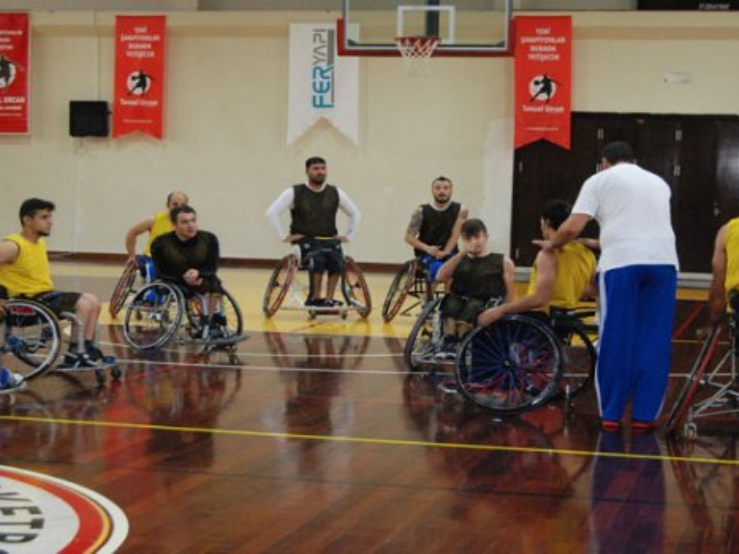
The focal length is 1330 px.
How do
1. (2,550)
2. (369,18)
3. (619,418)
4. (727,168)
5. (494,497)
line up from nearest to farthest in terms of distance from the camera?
(2,550) → (494,497) → (619,418) → (369,18) → (727,168)

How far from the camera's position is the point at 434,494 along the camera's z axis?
4.55 meters

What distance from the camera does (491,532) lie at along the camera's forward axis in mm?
4050

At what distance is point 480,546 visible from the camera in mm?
3883

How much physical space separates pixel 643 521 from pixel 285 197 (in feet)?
21.7

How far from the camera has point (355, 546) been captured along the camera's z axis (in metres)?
3.86

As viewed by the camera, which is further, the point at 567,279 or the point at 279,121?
the point at 279,121

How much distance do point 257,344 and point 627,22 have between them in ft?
26.9

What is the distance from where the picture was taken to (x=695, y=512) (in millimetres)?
4354

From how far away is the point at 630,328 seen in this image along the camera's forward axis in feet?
18.9

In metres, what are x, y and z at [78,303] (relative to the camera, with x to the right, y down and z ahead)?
(-1.51, 0.14, 6.83)

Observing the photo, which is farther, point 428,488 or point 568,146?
point 568,146

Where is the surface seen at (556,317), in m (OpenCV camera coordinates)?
(0.87, 0.19, 6.24)

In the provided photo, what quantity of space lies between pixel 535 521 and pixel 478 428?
1671 mm

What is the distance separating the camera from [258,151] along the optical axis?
16.3 metres

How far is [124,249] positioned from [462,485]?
12.5 metres

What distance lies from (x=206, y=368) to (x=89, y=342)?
891 millimetres

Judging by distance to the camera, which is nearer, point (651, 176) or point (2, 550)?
point (2, 550)

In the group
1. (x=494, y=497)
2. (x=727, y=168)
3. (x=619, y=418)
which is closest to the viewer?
(x=494, y=497)

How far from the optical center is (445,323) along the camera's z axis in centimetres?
712

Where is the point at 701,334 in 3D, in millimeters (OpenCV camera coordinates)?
(1467, 255, 5897)

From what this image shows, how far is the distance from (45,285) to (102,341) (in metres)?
1.99

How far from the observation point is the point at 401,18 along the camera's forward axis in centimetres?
1243
